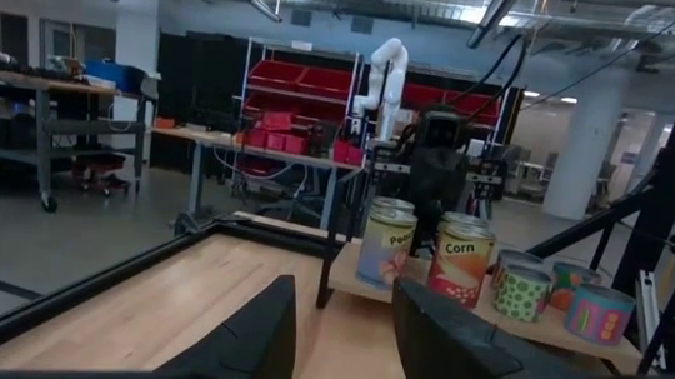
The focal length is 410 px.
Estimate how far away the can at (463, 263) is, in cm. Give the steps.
Physical span ≈ 6.3 cm
Opposite edges: (436, 256), (484, 269)
Apparent span = √((484 - 436)² + (269 - 256)²) = 50 px
Distance = focal length · physical span / apparent span = 410 · 6.3 / 50 = 51.7 cm
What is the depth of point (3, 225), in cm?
304.6
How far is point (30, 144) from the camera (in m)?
3.746
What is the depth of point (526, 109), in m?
4.772
